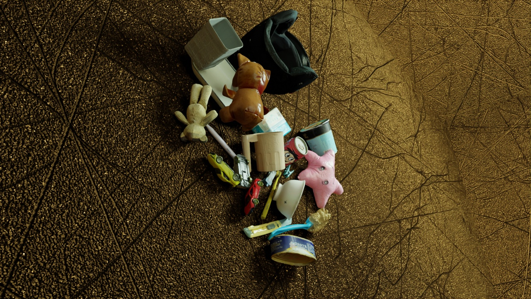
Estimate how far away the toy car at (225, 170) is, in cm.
93.4
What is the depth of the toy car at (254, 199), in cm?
96.9
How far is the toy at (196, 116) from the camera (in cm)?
92.7
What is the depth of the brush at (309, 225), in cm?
106.7
